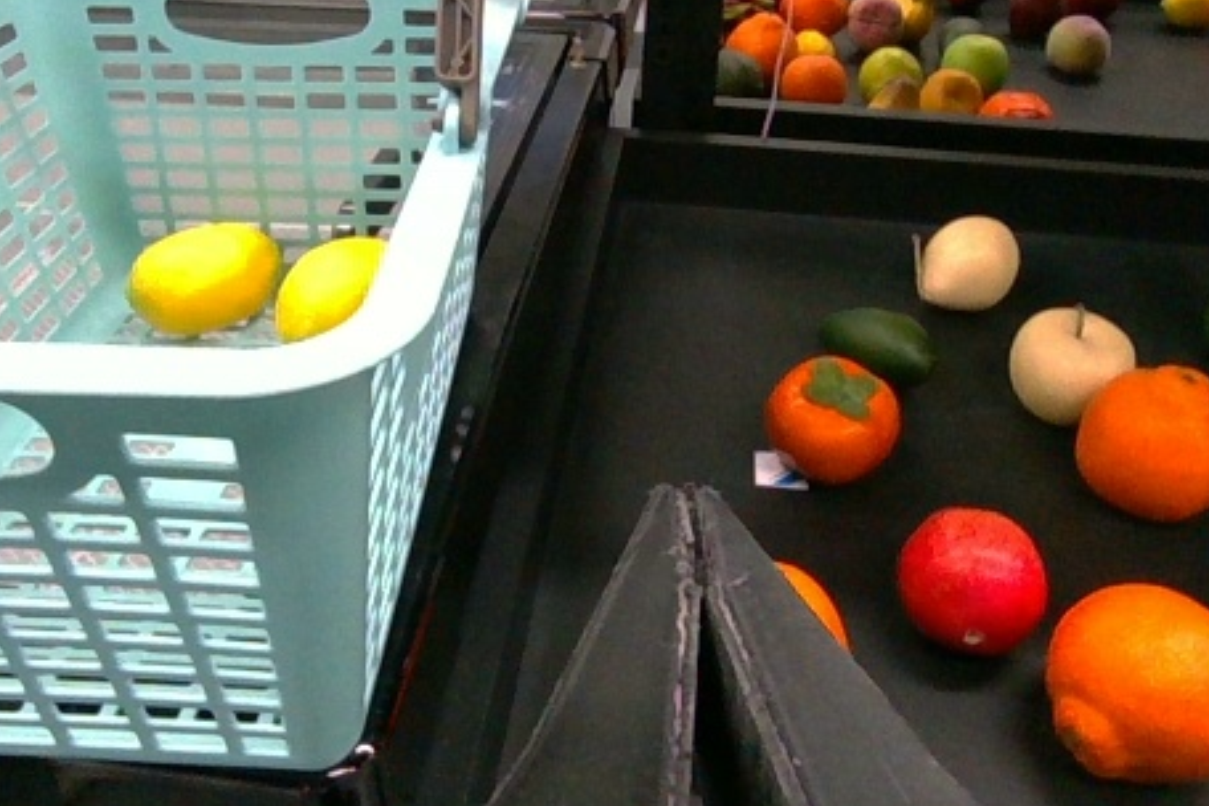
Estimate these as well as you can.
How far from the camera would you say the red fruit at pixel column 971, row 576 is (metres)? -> 0.555
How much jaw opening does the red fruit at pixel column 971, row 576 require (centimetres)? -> 7.8
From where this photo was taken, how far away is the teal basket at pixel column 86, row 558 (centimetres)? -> 27.2
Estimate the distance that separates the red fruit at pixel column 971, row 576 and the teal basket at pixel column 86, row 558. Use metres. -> 0.443
